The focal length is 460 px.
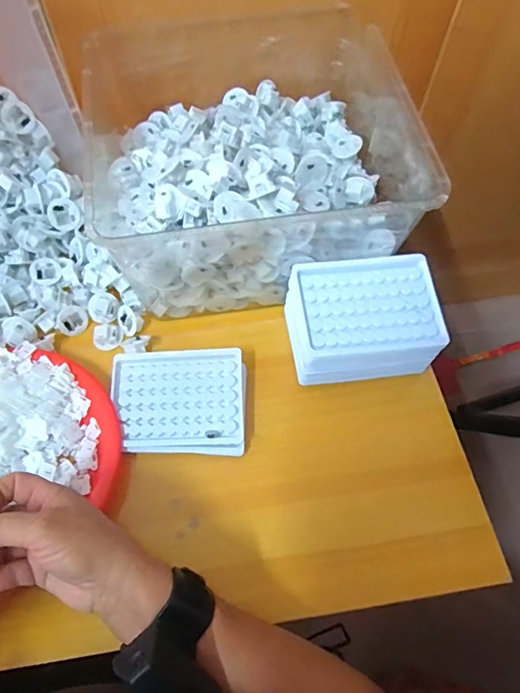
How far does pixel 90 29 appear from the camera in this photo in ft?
1.756

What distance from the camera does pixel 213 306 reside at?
508 millimetres

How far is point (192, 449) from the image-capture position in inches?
17.02

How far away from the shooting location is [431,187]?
42.9 cm

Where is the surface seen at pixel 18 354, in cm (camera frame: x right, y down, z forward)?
(-24.5, 1.0, 46.0)

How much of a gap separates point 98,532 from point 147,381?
18.8cm

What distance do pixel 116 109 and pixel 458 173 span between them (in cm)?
54.9

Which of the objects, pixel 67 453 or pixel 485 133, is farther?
pixel 485 133

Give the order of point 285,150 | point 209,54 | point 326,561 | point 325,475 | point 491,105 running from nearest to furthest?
1. point 326,561
2. point 325,475
3. point 285,150
4. point 209,54
5. point 491,105

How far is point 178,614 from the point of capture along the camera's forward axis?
11.20 inches

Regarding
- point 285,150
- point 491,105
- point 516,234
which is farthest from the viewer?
point 516,234

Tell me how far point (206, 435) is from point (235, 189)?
230 millimetres

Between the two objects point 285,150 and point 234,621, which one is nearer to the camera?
point 234,621

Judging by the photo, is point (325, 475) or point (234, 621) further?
point (325, 475)

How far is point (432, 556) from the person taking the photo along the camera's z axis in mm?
398

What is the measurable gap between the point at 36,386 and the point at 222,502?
21.5 cm

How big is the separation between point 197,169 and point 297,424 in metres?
0.259

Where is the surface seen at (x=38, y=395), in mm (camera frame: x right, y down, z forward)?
(-218, 50, 442)

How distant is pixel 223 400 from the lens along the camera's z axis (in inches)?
17.66

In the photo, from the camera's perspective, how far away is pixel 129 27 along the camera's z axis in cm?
54.9

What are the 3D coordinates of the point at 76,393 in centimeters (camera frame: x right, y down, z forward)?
(-18.3, 4.8, 44.9)

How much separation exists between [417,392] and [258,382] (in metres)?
0.161

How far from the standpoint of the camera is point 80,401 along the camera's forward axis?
44.8cm
